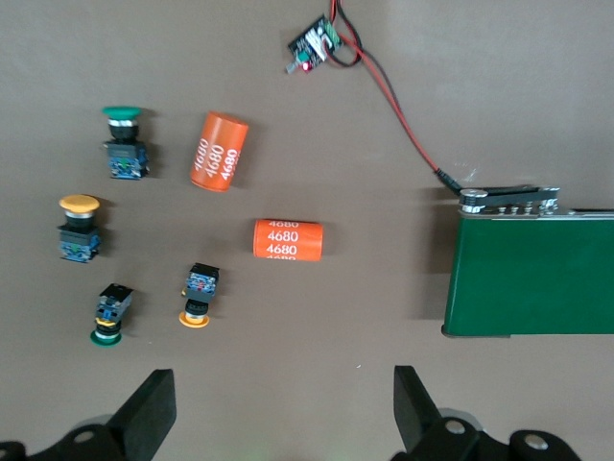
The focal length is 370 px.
1. How much approach distance remains between the fingertips and the orange cylinder at (224, 132) (millimeters)? Digits only.
243
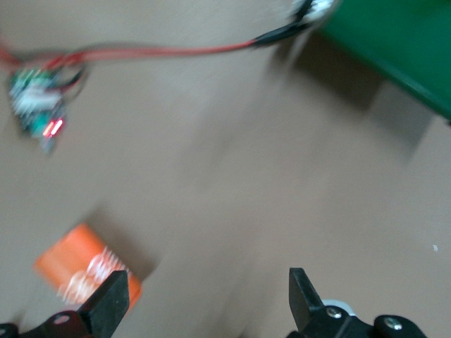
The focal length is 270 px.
2. How much approach distance remains between the fingertips and the red light at (58, 123) (millimeters)? Digits only.
84
